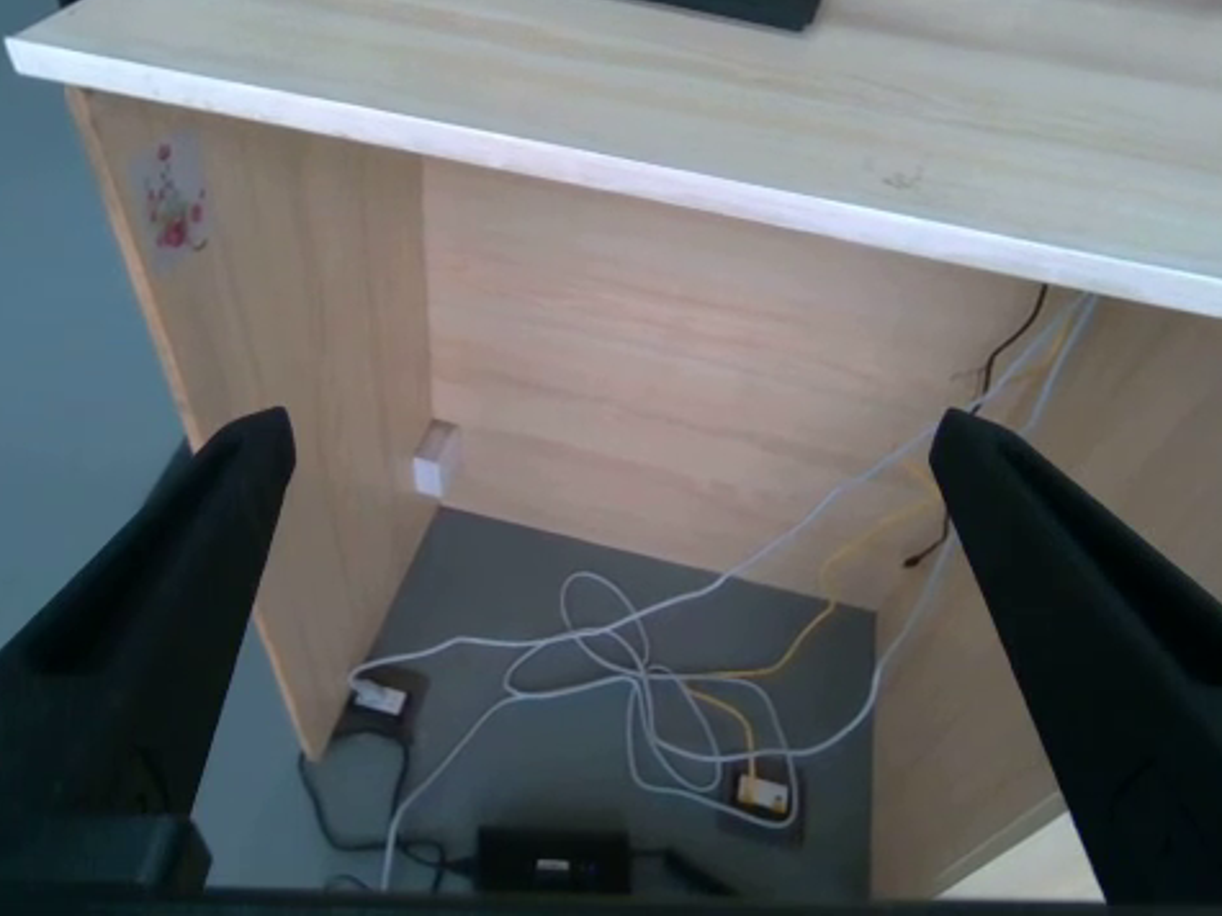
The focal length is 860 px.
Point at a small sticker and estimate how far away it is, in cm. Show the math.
Position in the image: (165, 171)
Opposite edges: (161, 143), (184, 254)
Span in the image = sqrt((184 - 161)^2 + (254 - 143)^2) = 113 px
Actual span: about 7.2 cm
Distance from the camera = focal length * actual span / span in the image = 860 * 7.2 / 113 = 54.8 cm
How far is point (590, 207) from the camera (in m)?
0.953
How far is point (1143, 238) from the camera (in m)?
0.381
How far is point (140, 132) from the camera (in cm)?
50.5
